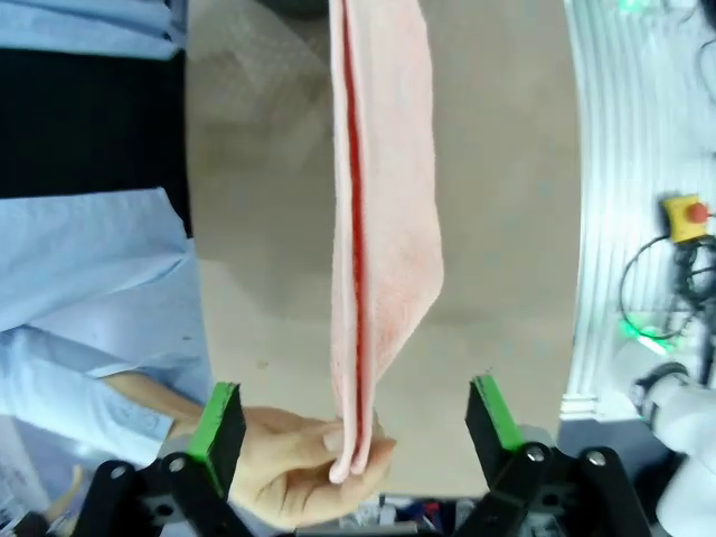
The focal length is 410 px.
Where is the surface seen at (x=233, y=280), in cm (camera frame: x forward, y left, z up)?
(62.6, 19.7, -0.8)

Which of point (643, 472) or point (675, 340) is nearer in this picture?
point (675, 340)

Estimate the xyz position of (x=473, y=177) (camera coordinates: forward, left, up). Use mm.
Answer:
(531, -161, 134)

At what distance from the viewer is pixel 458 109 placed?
1.685 feet

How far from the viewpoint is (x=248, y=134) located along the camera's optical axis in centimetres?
57.0

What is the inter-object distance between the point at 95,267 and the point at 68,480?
297.3cm

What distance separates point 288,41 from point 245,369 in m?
0.53

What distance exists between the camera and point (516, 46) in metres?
0.48

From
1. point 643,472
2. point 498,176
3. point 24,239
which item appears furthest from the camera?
point 643,472

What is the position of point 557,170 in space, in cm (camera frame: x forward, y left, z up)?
(50.7, -28.1, 14.6)

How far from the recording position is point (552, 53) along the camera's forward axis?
1.539 ft

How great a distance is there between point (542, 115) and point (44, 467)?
3.66 m

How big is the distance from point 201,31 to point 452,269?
1.800 ft

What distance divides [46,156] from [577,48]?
2.740 ft

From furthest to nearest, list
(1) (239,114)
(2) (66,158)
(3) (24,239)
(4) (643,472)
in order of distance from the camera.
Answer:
(4) (643,472)
(1) (239,114)
(2) (66,158)
(3) (24,239)

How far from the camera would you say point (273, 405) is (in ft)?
2.18

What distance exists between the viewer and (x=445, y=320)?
58.3cm

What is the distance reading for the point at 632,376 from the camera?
0.61m

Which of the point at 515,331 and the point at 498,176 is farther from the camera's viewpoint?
the point at 515,331

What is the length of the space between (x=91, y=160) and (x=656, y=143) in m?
0.92

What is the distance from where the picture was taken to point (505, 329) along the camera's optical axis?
571mm

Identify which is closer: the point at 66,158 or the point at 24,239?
the point at 24,239

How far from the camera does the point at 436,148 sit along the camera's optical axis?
0.53 meters
